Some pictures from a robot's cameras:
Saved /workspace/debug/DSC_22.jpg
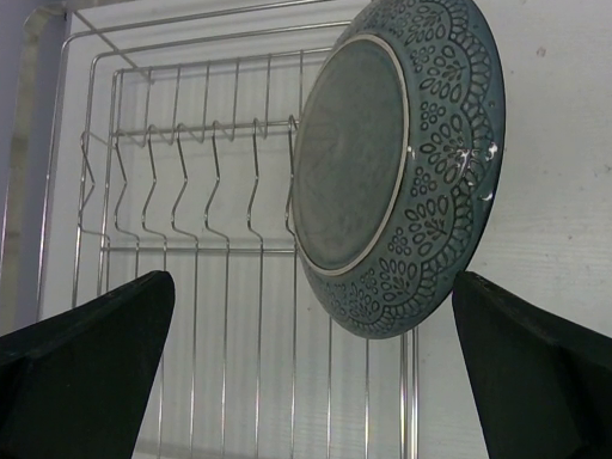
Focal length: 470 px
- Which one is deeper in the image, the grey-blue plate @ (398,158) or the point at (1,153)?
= point at (1,153)
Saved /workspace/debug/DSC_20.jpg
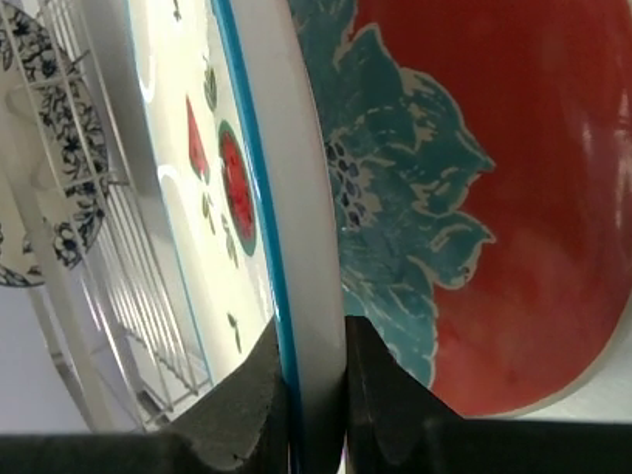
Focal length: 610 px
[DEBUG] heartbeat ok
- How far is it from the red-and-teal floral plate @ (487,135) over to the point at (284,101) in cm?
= 8.9
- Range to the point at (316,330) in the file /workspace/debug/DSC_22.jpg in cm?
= 38.6
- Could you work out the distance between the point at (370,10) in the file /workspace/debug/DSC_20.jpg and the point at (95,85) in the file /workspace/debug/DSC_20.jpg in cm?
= 43.0
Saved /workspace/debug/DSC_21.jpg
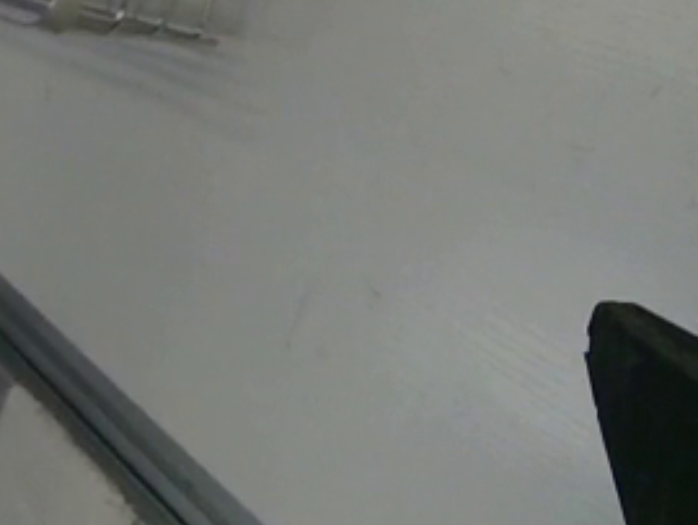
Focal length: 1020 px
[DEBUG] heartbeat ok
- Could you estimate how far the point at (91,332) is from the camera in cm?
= 55.0
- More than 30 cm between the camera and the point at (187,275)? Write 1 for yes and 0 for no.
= 1
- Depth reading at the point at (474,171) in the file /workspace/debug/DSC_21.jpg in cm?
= 39.5
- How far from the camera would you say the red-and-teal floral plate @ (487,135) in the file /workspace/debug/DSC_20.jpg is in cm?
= 17.2
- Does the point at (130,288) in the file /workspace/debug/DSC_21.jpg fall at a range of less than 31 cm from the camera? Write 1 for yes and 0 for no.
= 0
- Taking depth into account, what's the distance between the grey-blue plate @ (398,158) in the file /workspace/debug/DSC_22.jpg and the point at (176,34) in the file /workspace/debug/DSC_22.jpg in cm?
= 33.9
